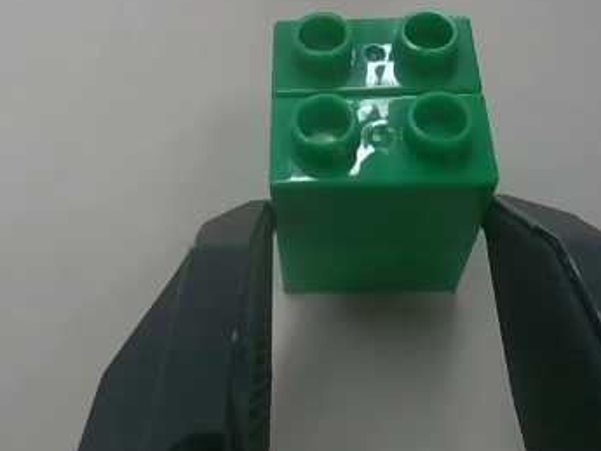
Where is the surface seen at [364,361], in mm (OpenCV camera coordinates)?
(10, 20, 105)

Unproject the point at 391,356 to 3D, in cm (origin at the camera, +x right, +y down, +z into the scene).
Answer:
(1.4, 2.0, 10.5)

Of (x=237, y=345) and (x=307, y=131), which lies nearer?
(x=237, y=345)

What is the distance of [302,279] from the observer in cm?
10.9

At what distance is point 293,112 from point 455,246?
0.110ft

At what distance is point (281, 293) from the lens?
11.2 cm

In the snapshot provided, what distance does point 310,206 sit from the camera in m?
0.096

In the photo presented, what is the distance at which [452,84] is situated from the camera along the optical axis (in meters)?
0.099

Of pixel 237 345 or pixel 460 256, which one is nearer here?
pixel 237 345

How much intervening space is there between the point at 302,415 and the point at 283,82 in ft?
0.161

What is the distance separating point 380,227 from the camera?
101 millimetres

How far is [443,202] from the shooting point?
94 millimetres

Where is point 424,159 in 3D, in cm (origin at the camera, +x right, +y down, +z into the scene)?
(1.7, -0.9, 9.2)

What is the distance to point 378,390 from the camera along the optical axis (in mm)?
103

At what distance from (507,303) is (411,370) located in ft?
0.059

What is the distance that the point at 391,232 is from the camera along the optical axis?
10.3 cm

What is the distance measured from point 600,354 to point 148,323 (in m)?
0.043

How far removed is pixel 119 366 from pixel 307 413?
4.3 cm

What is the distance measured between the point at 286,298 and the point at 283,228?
15mm

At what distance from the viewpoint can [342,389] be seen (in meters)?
0.104

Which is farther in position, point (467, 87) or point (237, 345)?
point (467, 87)
